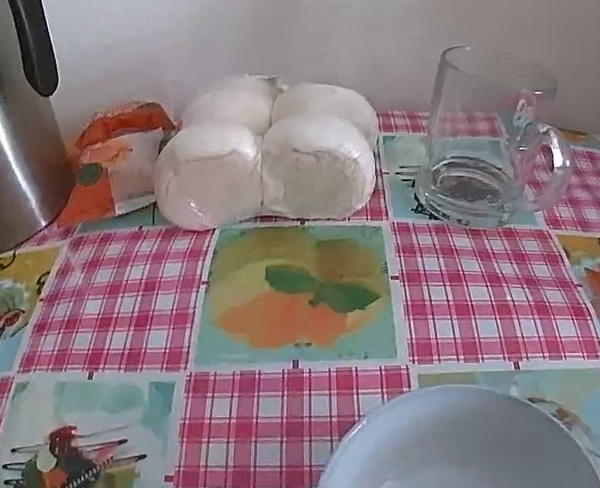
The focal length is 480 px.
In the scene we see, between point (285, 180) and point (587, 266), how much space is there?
218mm

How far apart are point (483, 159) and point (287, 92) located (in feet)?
0.487

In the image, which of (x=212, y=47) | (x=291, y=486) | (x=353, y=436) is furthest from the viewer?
(x=212, y=47)

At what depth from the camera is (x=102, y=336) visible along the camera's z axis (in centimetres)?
27.5

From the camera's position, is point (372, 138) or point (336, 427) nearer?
point (336, 427)

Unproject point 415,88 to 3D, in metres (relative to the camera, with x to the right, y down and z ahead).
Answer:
(0.115, -0.171, 0.483)

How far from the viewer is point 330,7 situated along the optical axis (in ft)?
1.417

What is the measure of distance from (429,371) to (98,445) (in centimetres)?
18.5

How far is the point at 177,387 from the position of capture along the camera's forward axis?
24.5 centimetres

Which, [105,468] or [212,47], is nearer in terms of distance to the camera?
[105,468]

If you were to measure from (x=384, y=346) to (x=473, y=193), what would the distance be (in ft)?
0.458

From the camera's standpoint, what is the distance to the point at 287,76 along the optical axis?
0.481m

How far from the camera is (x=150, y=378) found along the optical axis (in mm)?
250

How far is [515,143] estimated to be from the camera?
10.92 inches

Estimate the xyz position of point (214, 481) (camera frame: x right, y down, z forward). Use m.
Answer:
(-0.044, 0.110, 0.205)

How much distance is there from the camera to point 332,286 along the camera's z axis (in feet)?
0.939

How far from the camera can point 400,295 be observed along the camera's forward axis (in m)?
0.277

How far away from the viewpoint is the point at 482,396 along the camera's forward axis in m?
0.172

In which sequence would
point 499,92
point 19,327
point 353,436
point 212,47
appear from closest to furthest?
point 353,436 → point 499,92 → point 19,327 → point 212,47

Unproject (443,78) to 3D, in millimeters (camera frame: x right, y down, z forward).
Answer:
(86, -112, 289)

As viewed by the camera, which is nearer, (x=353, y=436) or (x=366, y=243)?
(x=353, y=436)

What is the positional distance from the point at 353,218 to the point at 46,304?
226mm

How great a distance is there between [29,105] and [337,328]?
0.301m
